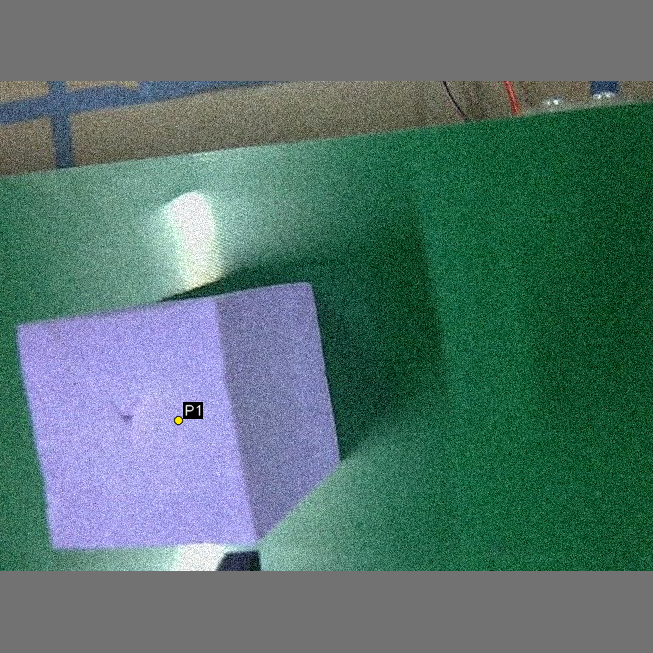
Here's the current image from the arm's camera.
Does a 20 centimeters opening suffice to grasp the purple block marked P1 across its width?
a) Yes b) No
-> a
